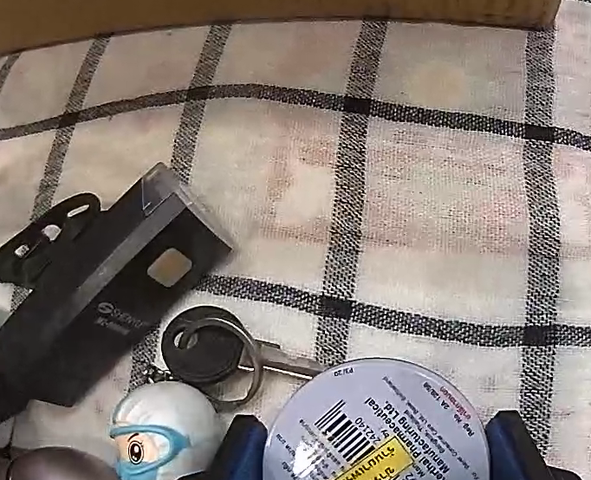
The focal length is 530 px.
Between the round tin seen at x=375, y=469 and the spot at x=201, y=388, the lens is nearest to the round tin seen at x=375, y=469.
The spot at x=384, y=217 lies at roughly 5.4 in from the camera.
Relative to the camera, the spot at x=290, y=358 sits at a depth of 5.2 in.
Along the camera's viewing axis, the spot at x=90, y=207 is 5.6 in out.
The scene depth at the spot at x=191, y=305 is 5.6 in.
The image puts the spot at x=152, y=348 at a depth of 5.6 in.
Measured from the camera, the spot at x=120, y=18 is 6.8 in away.
